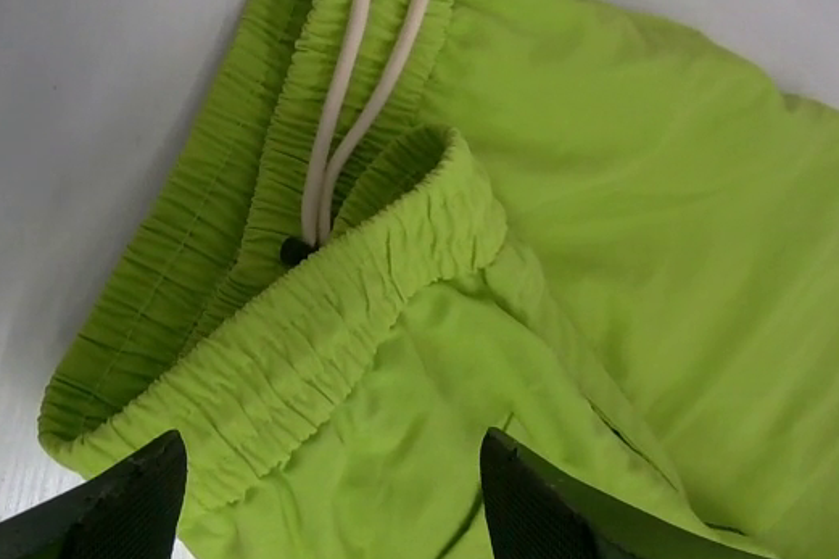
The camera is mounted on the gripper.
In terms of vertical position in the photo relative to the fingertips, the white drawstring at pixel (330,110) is further up.
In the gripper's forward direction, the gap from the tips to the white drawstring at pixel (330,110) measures 110 mm.
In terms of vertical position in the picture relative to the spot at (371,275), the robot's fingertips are further down.
